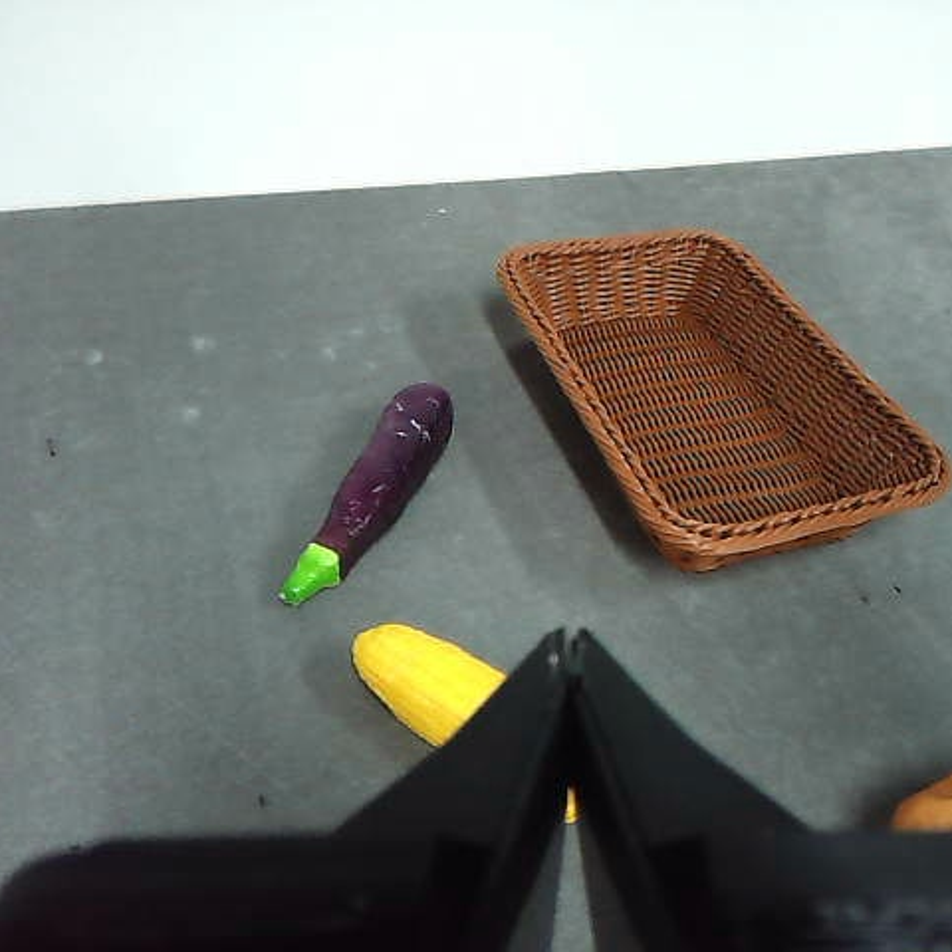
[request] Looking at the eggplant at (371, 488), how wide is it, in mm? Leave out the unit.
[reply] 36
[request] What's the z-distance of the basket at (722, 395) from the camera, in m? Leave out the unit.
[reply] 0.635
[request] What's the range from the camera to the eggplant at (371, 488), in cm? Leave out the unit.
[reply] 48.5
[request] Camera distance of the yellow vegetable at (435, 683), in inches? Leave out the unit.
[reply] 15.7
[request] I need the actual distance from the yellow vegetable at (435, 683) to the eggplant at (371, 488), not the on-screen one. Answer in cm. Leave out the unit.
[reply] 12.9
